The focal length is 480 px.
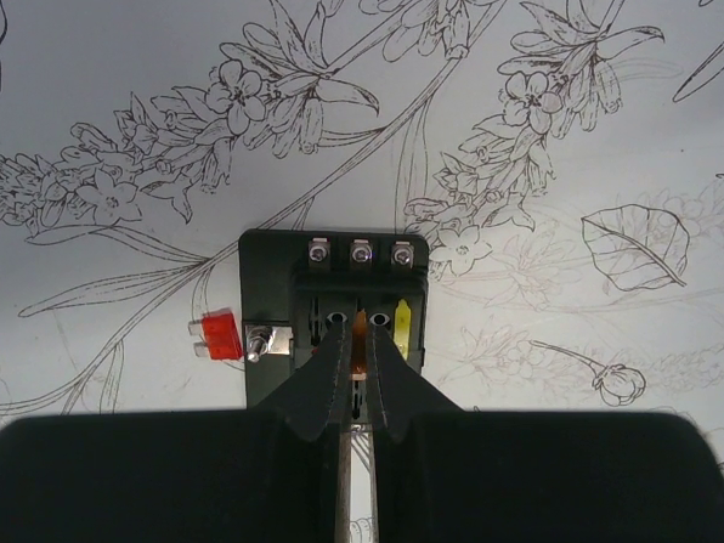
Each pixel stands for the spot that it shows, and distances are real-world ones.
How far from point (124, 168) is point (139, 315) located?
0.06 m

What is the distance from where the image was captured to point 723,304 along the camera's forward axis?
18.7cm

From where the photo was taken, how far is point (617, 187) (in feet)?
0.57

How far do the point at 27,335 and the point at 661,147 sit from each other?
0.26 metres

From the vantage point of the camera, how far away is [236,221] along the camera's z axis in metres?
0.18

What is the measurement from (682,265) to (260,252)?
16.2 centimetres

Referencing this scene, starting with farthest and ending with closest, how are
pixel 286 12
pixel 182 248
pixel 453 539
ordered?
pixel 182 248 > pixel 286 12 > pixel 453 539

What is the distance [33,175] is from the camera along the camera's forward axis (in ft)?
0.57

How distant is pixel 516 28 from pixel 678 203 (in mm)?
88

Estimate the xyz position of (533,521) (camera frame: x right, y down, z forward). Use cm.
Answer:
(1.1, 1.6, 2.9)

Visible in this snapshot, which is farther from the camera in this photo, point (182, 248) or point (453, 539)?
point (182, 248)

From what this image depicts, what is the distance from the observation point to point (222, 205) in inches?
6.97

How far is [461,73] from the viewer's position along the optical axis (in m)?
0.16

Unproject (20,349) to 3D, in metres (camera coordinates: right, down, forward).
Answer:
(-0.142, 0.032, 0.197)

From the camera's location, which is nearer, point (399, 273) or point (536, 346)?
point (399, 273)

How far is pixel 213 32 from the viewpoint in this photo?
159mm

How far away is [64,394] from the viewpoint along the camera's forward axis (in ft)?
0.67

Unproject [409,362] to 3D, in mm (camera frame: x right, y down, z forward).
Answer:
(17, 33, 173)

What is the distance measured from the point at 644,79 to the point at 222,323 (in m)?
0.18

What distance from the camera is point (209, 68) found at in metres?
0.16

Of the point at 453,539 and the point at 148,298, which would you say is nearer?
the point at 453,539

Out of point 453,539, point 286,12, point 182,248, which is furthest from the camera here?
point 182,248

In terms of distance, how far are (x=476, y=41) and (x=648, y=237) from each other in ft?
0.32
